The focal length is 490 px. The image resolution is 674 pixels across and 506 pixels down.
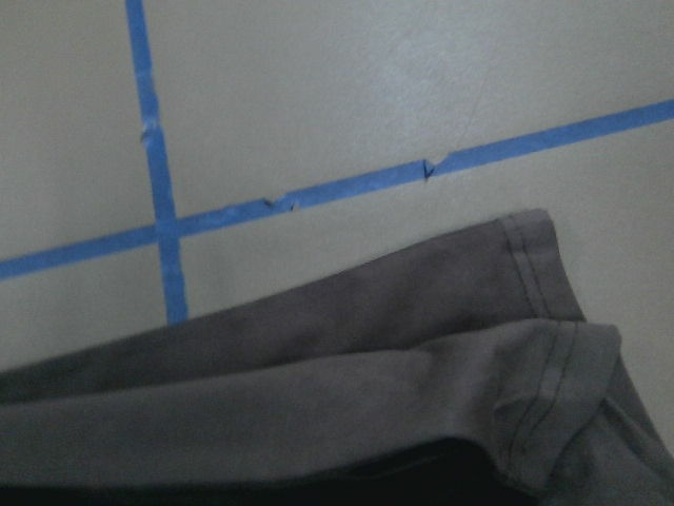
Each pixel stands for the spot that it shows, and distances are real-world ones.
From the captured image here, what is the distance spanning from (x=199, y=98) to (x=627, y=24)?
0.222 meters

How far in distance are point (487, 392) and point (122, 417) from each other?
0.464ft

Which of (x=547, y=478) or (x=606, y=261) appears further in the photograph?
(x=606, y=261)

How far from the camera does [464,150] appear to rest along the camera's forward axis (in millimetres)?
230

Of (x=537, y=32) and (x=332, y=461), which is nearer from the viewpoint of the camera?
(x=332, y=461)

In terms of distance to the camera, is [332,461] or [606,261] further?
[606,261]

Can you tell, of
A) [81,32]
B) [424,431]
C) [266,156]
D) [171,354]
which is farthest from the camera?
[81,32]

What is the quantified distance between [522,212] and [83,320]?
20.1 cm

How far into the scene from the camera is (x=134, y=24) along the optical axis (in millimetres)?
269

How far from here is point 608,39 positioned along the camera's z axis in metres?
0.246

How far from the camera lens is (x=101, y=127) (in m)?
0.248

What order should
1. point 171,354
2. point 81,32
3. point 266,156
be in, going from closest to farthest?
point 171,354, point 266,156, point 81,32

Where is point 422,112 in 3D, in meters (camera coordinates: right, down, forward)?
(0.041, -0.068, 0.239)

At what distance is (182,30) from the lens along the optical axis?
266 millimetres

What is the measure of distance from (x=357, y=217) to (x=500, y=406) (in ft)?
0.324

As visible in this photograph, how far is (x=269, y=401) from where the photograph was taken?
0.621 feet

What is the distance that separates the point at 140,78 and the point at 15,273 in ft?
0.379

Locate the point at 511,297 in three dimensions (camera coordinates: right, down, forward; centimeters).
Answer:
(7.3, 2.0, 20.5)

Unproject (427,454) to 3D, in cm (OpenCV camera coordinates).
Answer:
(3.3, 7.5, 18.1)

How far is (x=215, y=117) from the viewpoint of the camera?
0.246 metres

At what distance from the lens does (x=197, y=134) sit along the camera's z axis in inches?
9.58

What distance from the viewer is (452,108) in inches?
9.39
